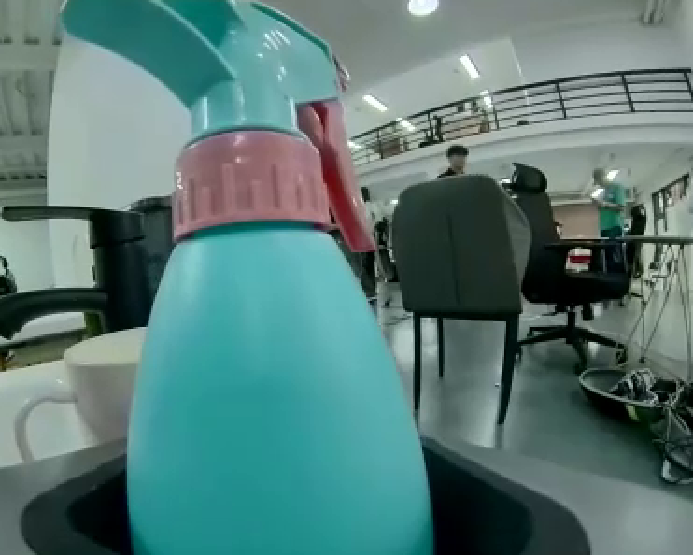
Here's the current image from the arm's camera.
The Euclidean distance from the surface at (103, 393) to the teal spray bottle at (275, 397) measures 0.10 metres.
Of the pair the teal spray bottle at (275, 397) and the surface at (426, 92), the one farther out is the surface at (426, 92).
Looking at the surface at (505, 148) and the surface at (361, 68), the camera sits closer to the surface at (505, 148).
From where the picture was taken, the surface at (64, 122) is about 1.12 metres away.
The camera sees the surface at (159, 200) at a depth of 1.26 metres.
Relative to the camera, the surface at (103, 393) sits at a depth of 0.09 metres.
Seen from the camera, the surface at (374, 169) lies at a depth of 6.20 metres.
